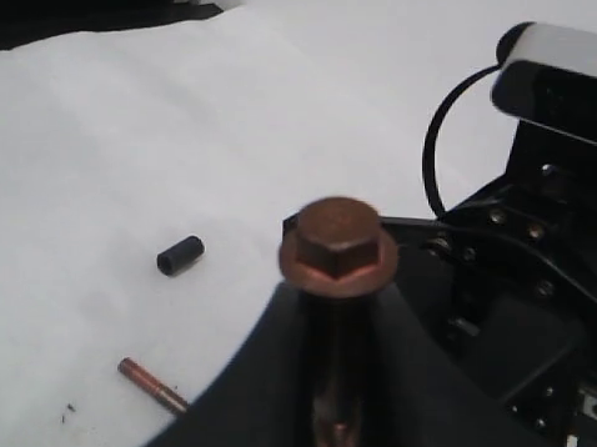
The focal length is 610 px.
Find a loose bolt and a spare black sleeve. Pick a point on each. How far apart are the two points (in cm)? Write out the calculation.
Loose bolt: at (154, 382), depth ~ 36.4 cm
Spare black sleeve: at (180, 254), depth ~ 44.4 cm
Difference across the image ~ 6.3 cm
Depth difference = 44.4 - 36.4 = 8.0 cm
Straight-line distance = sqrt(difference across the image**2 + depth difference**2) = sqrt(6.3**2 + 8.0**2) = 10.2 cm
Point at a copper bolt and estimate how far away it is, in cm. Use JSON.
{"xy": [339, 249], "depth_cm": 8.8}
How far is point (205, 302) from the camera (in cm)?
43.7
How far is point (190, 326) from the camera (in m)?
0.415
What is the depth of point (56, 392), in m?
0.339
